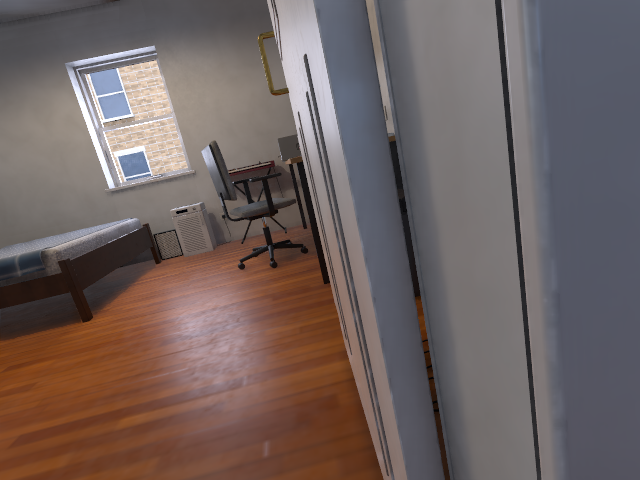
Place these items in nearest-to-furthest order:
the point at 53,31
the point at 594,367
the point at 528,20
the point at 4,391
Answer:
1. the point at 528,20
2. the point at 594,367
3. the point at 4,391
4. the point at 53,31

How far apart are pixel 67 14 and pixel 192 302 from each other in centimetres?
329.9

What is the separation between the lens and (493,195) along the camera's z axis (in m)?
0.15

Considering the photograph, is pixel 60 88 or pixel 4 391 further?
pixel 60 88

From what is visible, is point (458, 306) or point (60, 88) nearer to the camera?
point (458, 306)

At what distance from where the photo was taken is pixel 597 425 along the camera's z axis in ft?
0.50

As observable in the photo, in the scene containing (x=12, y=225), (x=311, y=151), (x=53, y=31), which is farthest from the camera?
(x=12, y=225)

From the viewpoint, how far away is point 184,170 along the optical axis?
395.8cm

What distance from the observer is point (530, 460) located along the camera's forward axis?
178mm

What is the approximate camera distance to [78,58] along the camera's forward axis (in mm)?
3481

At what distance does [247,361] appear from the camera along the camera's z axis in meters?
1.39

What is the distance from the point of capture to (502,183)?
5.78 inches

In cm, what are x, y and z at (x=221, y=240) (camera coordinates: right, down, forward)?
(-114.3, 0.6, 402.2)

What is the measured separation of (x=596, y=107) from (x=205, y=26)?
4.23 meters

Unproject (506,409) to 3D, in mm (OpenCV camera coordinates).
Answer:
(103, 93, 191)

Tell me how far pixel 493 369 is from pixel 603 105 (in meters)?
0.14

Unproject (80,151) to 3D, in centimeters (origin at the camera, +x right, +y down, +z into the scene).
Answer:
(-252.9, -93.4, 366.1)

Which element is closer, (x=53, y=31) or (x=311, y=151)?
(x=311, y=151)

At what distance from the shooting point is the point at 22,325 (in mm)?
2561

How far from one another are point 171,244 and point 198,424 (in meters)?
3.02

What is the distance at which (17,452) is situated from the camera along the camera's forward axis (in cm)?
114.8

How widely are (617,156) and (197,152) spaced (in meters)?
4.05

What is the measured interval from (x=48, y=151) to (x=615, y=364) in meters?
4.68
